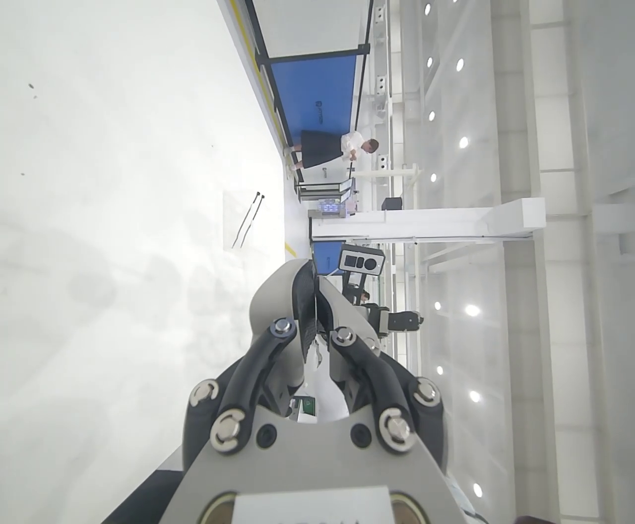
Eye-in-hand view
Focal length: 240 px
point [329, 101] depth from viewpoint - 2.20 m
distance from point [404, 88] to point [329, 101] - 2.94 m
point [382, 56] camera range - 3.80 m
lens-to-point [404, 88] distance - 4.06 m
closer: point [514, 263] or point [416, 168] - point [514, 263]
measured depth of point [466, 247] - 3.14 m
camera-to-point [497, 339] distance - 2.64 m
